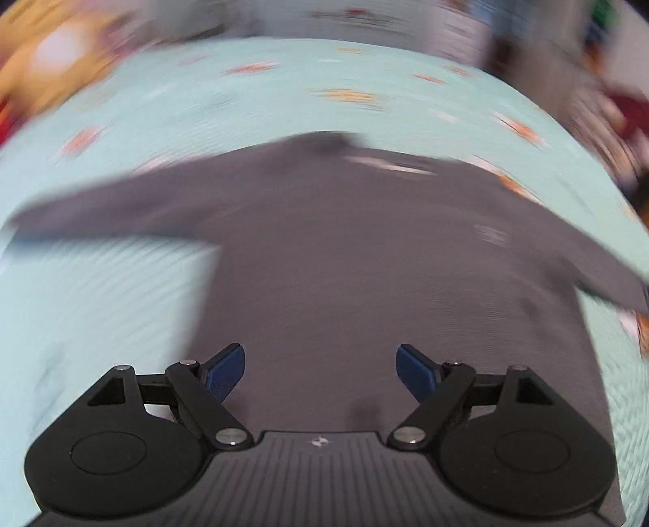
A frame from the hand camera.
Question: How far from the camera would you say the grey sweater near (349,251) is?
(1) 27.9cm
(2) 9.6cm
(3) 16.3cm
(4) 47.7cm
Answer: (1) 27.9cm

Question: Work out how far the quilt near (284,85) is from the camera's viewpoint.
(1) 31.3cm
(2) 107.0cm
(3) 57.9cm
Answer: (3) 57.9cm

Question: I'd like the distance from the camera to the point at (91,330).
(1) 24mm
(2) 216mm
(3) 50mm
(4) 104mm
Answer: (2) 216mm

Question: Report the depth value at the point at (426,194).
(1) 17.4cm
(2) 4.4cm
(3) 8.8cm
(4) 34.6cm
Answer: (4) 34.6cm

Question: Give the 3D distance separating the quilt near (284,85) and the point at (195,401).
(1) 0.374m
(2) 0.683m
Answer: (2) 0.683m

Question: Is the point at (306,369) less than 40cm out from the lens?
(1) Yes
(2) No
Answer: (1) Yes

